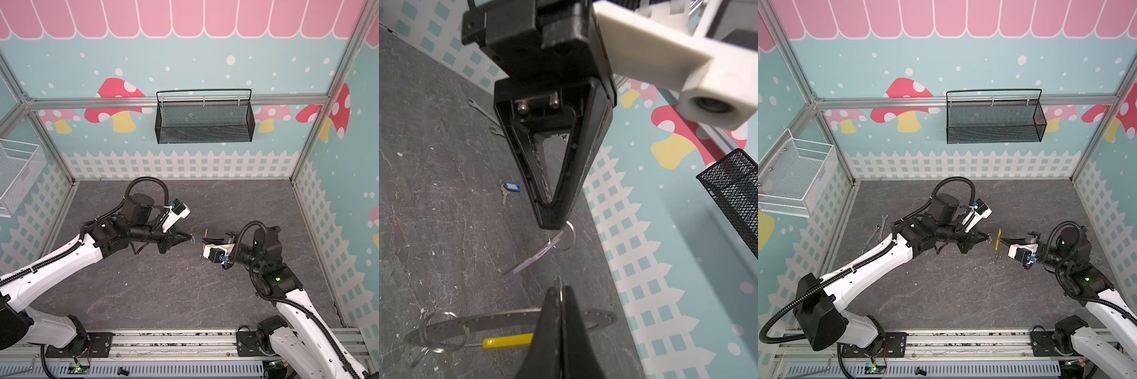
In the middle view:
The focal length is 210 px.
Of the blue key tag near (512, 187) and the point at (658, 124), the one in front from the camera's view is the blue key tag near (512, 187).
Between the point at (393, 88) and the point at (704, 286), the one lying at greater depth is the point at (704, 286).
The z-distance from the camera to the point at (755, 143) is fifty-three centimetres.
Between the point at (480, 213) and the point at (556, 325), the one lying at greater depth is the point at (480, 213).
From where the picture was taken, the point at (688, 87) is about ten centimetres away.
